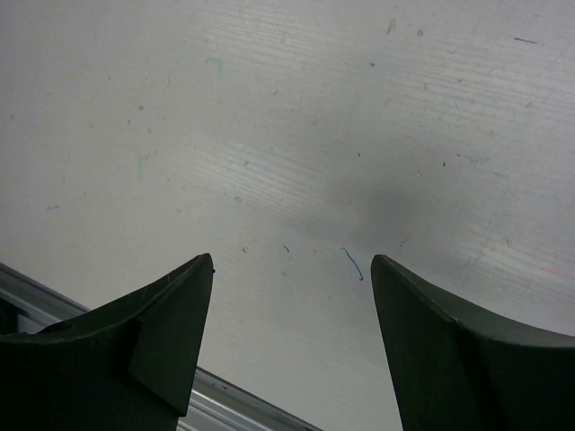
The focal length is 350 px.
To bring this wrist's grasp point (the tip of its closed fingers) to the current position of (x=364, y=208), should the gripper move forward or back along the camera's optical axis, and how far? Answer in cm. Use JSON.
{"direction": "forward", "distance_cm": 6.0}

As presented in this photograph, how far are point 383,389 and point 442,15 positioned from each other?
224mm

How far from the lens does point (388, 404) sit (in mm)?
237

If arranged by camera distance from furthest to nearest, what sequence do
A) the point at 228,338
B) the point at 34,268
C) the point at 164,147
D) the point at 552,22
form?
the point at 34,268, the point at 228,338, the point at 164,147, the point at 552,22

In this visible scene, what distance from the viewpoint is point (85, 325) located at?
74 mm

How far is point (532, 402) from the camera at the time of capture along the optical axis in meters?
0.05

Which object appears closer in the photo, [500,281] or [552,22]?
[552,22]

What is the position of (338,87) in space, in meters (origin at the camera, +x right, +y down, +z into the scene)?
(0.024, -0.075, 0.197)

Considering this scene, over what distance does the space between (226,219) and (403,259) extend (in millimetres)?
119

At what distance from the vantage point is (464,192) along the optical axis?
0.19 meters

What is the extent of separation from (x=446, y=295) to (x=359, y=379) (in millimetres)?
164

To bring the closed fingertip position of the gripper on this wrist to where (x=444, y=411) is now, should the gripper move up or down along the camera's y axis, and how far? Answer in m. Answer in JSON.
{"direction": "down", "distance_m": 0.025}

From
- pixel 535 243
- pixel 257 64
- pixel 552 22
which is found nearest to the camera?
pixel 552 22

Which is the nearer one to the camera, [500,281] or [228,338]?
[500,281]

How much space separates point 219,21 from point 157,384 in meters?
0.20

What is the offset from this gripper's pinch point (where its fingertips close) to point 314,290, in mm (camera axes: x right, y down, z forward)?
(14, 28, 84)

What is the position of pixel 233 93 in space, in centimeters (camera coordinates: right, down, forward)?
(-3.8, -7.9, 21.9)

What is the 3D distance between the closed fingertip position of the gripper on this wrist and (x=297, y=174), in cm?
8.3

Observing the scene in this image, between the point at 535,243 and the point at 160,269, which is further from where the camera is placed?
the point at 160,269

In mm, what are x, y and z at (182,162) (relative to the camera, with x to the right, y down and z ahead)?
(-77, -41, 244)

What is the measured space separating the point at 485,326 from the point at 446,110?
13.7 centimetres

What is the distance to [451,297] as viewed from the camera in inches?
3.88

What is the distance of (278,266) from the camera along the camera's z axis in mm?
238

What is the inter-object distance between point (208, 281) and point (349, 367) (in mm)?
143

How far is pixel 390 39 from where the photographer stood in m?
0.18

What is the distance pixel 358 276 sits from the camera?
22.1 centimetres

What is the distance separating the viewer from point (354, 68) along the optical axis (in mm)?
192
